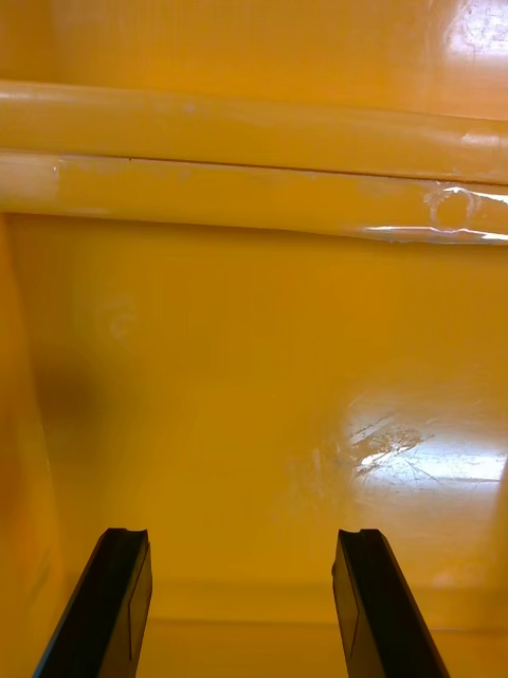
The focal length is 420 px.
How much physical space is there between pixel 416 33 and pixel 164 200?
0.117 meters

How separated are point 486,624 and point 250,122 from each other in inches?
13.62

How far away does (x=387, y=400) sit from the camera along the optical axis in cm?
21.0

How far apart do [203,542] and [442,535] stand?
144 mm

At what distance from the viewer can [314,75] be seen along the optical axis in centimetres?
15.3

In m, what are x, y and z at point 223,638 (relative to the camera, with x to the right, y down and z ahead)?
(-0.014, 0.196, 0.271)

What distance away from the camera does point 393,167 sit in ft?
0.346

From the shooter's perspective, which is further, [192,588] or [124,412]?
[192,588]

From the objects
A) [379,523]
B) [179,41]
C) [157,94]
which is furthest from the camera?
[379,523]

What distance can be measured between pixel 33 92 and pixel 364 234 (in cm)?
9.0

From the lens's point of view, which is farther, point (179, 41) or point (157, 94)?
point (179, 41)

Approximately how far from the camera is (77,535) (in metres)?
0.244

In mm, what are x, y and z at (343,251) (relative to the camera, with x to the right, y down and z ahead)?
(42, -37, 179)

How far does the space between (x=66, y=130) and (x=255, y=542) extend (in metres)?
0.233

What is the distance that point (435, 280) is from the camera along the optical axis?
0.185 metres

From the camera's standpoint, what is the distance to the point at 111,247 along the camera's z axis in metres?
0.177

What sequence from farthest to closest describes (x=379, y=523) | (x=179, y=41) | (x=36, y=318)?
(x=379, y=523) → (x=36, y=318) → (x=179, y=41)

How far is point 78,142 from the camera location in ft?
0.335

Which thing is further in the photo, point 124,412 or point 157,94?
point 124,412

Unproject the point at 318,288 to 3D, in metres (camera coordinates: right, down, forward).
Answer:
(0.032, -0.022, 0.186)

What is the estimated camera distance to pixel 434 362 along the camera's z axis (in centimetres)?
20.1

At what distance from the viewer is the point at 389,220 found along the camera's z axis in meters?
0.111

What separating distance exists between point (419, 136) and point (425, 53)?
76 millimetres
